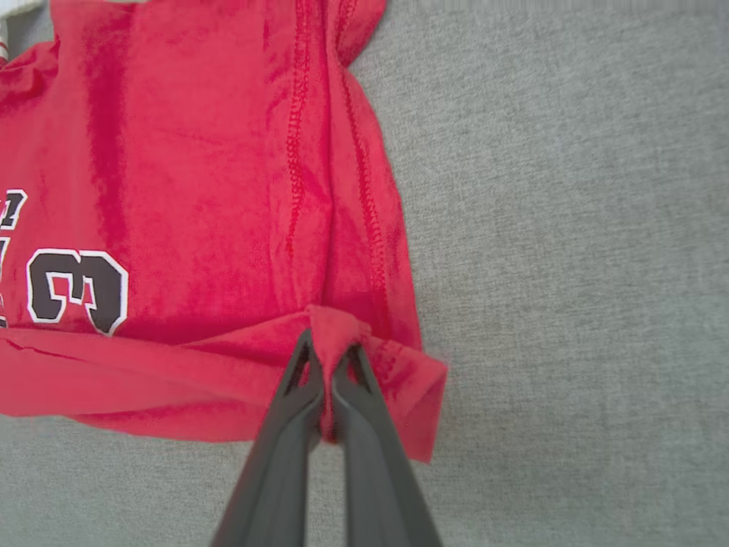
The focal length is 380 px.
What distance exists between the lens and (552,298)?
13.1 cm

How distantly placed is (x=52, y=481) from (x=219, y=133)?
201 mm

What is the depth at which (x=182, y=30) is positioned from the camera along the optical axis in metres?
0.161

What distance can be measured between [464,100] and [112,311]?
0.566 feet

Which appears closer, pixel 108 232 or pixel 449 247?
pixel 449 247

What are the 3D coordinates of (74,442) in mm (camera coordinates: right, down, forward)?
(-148, 87, 174)

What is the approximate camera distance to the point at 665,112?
128 mm

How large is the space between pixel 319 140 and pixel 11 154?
0.190 metres

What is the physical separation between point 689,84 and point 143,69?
0.214m

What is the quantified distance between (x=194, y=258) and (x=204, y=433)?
74mm

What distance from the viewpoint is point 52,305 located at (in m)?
0.167

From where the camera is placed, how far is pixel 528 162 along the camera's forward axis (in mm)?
135

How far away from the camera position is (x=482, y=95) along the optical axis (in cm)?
13.9

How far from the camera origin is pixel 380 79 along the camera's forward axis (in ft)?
0.483

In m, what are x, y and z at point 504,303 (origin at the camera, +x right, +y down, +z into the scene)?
(0.047, 0.010, 0.134)

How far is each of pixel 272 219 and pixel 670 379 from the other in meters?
0.143

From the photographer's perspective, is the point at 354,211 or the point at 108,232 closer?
the point at 354,211

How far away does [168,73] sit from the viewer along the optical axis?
0.530ft

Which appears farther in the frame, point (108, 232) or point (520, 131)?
point (108, 232)

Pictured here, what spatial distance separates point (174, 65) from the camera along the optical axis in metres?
0.161

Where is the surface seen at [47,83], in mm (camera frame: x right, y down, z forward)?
(-177, -107, 186)
